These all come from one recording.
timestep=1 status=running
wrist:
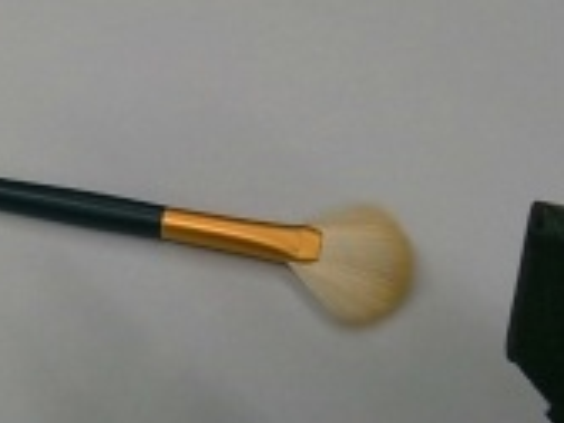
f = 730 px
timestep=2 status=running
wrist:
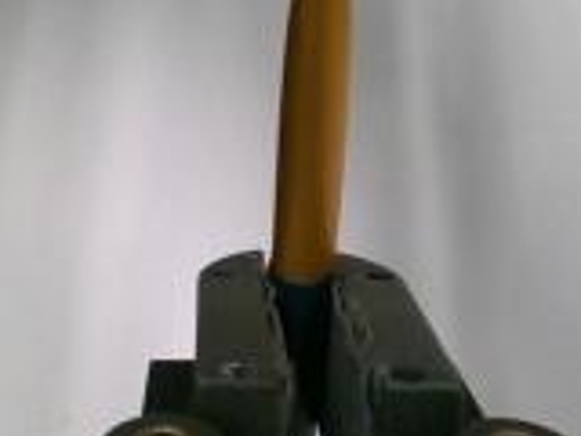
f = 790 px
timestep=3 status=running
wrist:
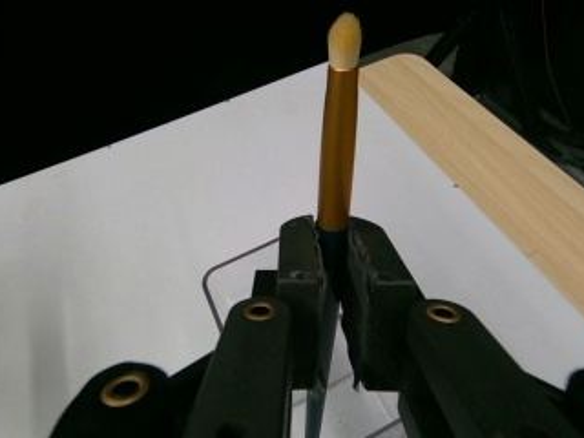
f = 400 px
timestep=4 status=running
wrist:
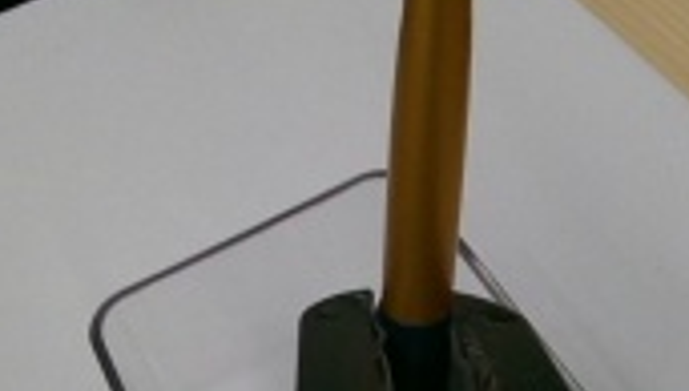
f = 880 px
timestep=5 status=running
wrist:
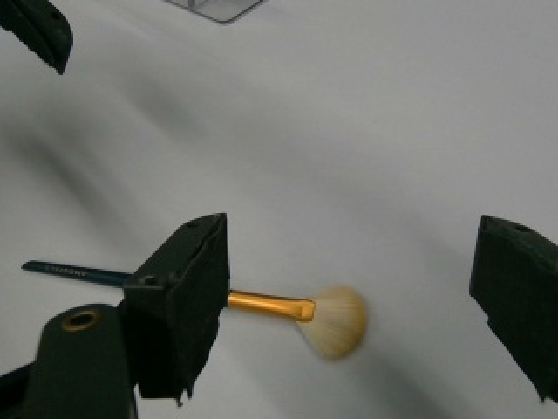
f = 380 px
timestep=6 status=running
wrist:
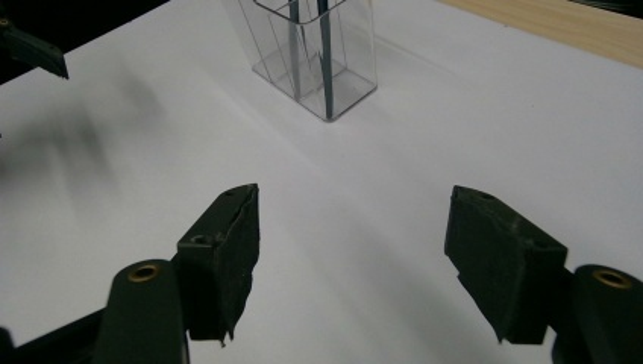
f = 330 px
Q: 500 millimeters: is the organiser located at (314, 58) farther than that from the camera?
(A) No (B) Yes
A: A
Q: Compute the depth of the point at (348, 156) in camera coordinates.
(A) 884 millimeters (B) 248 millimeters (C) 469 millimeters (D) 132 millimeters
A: B
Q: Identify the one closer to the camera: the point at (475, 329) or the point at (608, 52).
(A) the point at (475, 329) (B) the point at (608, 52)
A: A
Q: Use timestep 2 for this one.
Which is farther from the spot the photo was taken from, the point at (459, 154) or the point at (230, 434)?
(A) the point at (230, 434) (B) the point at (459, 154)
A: B
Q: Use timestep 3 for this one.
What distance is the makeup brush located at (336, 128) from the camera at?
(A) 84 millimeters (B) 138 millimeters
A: A
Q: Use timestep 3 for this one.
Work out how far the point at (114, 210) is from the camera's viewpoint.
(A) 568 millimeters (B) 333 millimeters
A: B
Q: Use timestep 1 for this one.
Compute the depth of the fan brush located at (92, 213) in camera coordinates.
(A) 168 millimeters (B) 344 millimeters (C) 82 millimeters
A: A
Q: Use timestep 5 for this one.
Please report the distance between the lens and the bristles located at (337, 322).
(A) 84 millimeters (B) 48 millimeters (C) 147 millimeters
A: C
